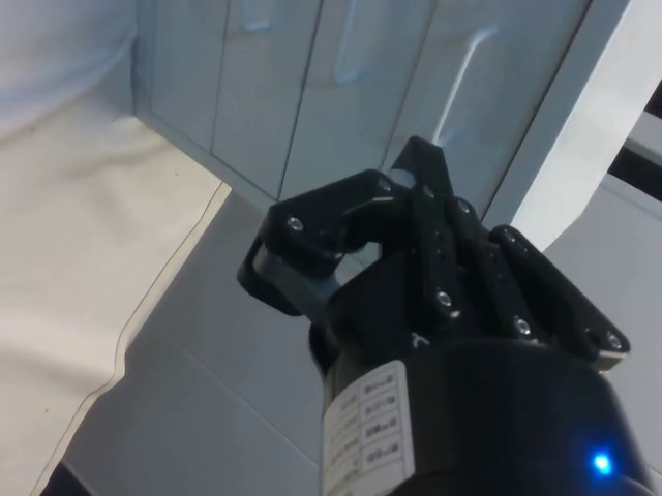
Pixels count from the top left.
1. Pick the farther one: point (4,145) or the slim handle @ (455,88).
That would be point (4,145).
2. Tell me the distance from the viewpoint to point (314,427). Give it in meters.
It's 1.317 meters away.
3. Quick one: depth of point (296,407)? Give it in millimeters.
Depth: 1333 millimeters.
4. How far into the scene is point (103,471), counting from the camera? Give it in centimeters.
Close to 155.1 centimeters.
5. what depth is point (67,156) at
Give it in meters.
About 0.536 meters.
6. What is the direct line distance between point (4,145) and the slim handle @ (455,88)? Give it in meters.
approx 0.340 meters
